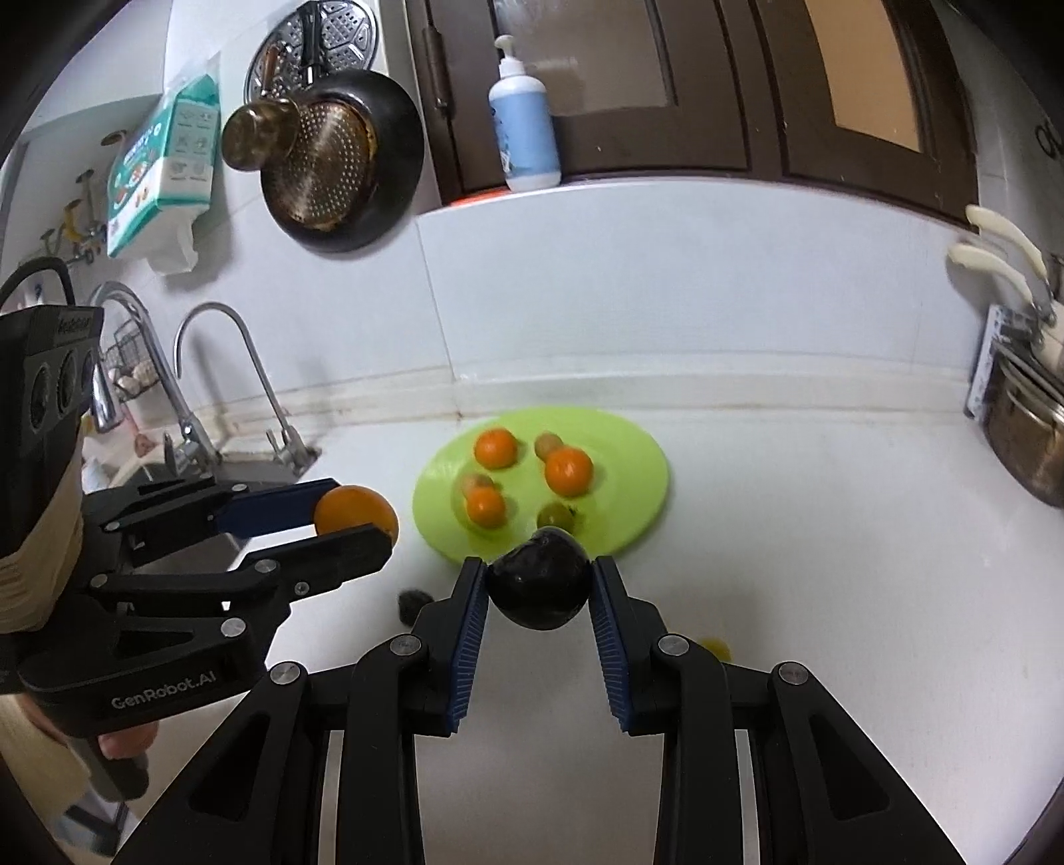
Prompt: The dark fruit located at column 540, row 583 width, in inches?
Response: 1.1in.

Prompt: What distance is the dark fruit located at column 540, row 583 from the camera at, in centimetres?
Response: 10.6cm.

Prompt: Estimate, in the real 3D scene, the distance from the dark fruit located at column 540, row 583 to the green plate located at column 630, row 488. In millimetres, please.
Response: 231mm.

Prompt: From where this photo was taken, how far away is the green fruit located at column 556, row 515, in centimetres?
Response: 29.3cm.

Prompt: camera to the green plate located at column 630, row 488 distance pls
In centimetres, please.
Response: 32.5cm.

